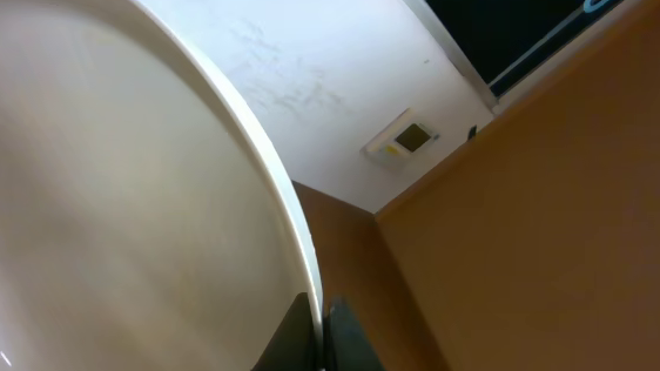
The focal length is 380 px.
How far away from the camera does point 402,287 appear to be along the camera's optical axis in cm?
82.6

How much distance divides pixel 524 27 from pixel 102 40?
2.601ft

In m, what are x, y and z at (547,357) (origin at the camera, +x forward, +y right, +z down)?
(0.664, 0.370, 0.292)

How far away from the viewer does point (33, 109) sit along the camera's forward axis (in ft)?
0.397

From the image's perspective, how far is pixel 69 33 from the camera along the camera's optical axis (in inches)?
4.07

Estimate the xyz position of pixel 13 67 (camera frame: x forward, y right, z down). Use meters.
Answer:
(0.114, -0.099, -0.037)

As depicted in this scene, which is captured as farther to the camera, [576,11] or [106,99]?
[576,11]

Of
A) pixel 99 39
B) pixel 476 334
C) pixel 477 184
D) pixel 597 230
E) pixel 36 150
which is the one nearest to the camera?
pixel 99 39

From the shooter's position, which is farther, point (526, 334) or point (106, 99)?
point (526, 334)

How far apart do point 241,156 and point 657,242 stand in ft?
2.485

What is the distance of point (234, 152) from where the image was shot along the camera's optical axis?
0.101 metres

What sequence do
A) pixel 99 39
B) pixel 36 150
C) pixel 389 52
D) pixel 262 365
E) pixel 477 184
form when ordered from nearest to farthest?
1. pixel 262 365
2. pixel 99 39
3. pixel 36 150
4. pixel 389 52
5. pixel 477 184

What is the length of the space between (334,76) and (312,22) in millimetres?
104

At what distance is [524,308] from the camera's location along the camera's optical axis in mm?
705

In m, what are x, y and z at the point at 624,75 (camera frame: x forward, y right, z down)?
(0.712, 0.546, -0.204)

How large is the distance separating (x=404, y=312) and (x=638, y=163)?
0.487 meters

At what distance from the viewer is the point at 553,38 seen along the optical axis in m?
0.760

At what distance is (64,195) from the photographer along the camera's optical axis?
13.5 centimetres

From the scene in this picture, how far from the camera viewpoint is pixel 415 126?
758mm

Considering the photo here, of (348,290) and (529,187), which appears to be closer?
(348,290)

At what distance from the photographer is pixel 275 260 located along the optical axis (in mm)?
109

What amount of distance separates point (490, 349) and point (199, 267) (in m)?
0.738

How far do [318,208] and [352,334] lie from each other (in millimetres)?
704
